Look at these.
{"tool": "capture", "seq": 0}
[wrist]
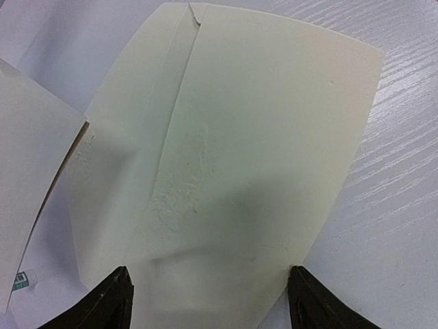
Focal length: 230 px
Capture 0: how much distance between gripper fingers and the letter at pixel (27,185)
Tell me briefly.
3.6 in away.

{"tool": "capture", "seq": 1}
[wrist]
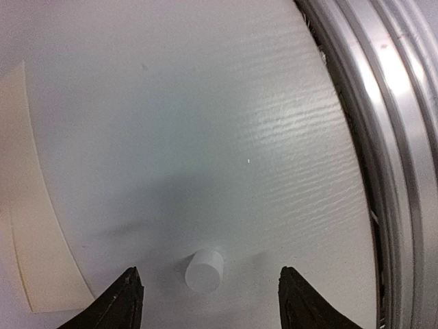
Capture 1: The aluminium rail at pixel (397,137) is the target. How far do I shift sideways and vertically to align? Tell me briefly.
I'd say 4.2 in right and 2.1 in up.

